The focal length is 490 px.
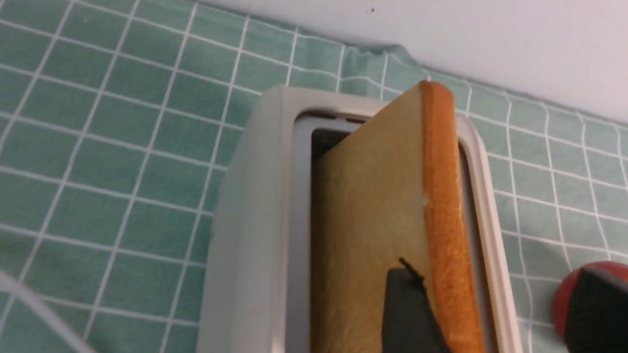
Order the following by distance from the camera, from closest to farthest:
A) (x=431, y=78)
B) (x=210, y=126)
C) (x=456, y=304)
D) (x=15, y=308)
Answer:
1. (x=456, y=304)
2. (x=15, y=308)
3. (x=210, y=126)
4. (x=431, y=78)

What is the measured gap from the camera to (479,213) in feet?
0.77

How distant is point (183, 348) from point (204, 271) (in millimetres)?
53

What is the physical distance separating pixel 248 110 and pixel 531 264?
0.28 m

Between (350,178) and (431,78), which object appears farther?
(431,78)

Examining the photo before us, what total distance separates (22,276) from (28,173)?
0.07 m

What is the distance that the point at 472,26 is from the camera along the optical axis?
0.47m

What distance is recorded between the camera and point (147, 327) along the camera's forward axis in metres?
0.32

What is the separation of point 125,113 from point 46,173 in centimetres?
7.4

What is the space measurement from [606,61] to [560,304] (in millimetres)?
250

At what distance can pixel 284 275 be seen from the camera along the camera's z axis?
0.18m

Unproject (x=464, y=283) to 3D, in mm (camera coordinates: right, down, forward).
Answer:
(37, 26, 119)

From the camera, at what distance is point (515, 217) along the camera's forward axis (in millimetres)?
458

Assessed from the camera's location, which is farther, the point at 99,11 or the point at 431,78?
the point at 431,78

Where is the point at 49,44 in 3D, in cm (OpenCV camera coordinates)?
(-21.1, -10.6, 39.1)

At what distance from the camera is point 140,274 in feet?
1.09

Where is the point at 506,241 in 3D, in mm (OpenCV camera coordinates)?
(172, 58, 440)

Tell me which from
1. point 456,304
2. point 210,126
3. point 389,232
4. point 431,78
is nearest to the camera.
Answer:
point 456,304

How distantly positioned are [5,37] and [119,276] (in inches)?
8.44

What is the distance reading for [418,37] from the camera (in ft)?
1.60

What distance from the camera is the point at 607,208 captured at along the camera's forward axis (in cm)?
50.3

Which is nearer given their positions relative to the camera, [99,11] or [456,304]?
[456,304]

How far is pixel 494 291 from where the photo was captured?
0.22 m
